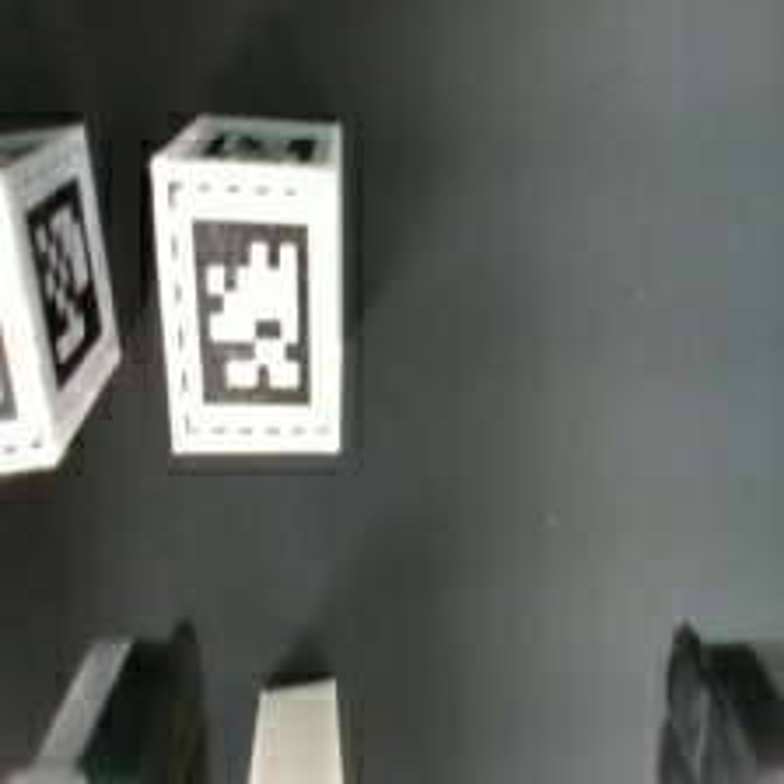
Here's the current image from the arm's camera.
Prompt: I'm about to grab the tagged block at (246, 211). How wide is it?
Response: That'd be about 3.2 cm.

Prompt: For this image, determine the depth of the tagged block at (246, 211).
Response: 9.9 cm or so.

